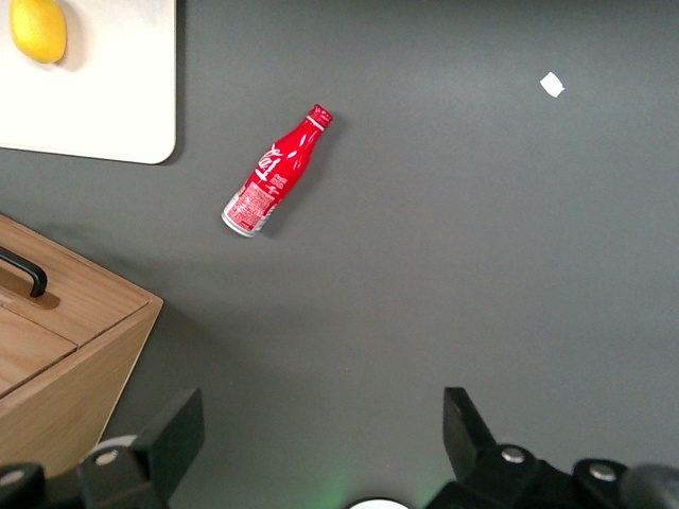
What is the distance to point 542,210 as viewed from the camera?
0.54 meters

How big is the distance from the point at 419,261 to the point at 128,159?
419 mm

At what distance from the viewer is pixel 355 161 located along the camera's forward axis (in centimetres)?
54.0

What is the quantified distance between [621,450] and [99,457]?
0.77m

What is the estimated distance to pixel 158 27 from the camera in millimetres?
510

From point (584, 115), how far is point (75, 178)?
0.68 metres

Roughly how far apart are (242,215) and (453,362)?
367 millimetres

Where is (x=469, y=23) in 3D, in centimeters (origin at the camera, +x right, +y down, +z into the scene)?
(15.2, -28.3, 49.5)

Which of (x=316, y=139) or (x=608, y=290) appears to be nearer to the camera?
(x=316, y=139)

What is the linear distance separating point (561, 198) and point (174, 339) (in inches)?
23.07

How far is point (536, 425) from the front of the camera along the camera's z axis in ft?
2.05

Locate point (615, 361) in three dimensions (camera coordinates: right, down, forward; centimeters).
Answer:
(39.7, 15.6, 59.3)

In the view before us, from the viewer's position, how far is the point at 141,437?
10.9cm

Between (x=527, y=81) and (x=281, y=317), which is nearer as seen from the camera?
(x=527, y=81)

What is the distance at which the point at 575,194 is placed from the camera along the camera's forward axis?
538 millimetres

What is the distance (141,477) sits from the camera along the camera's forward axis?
0.09m

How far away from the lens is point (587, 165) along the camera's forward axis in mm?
528

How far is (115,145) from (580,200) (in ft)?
2.06

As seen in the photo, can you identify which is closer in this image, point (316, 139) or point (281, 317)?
point (316, 139)

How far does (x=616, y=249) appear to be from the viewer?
0.55 m

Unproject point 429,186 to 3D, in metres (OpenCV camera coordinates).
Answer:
(0.112, -0.092, 0.543)
